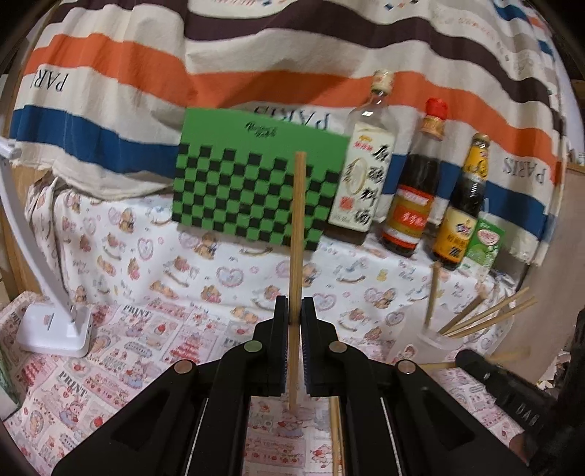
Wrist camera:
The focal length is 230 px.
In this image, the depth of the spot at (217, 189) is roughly 22.1 cm.
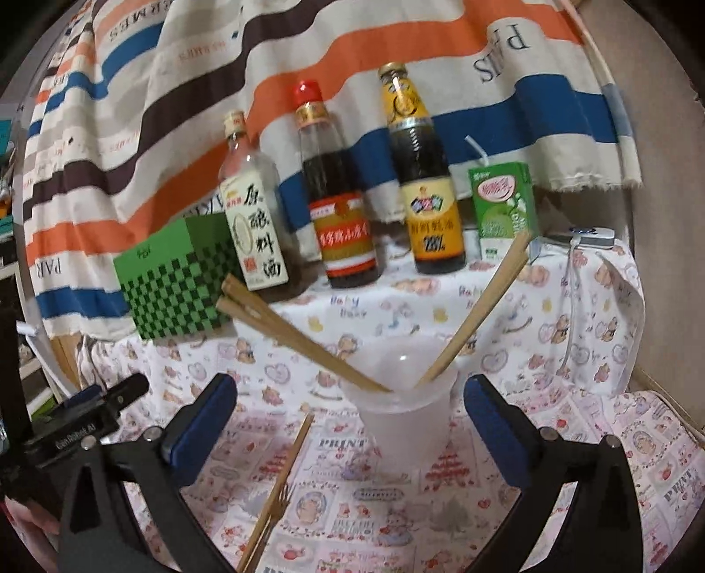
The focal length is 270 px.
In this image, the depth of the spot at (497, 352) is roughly 27.3 cm.
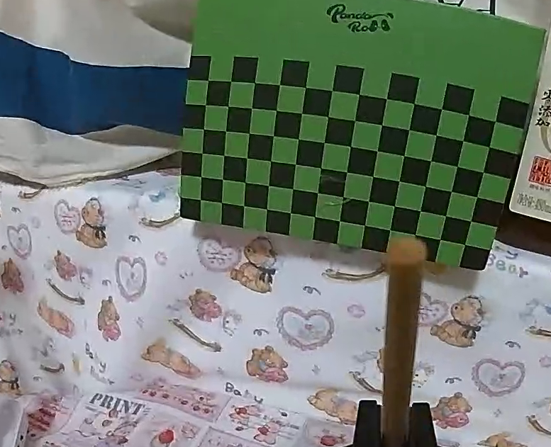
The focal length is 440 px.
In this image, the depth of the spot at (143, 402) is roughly 29.9 cm.
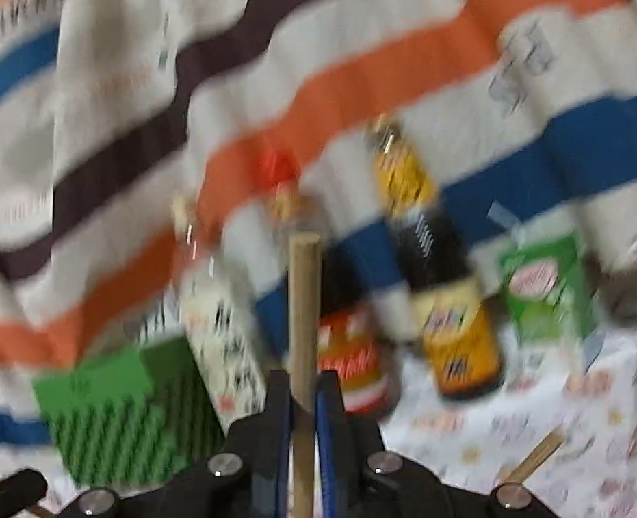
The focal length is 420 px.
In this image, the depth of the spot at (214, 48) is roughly 39.7 cm.
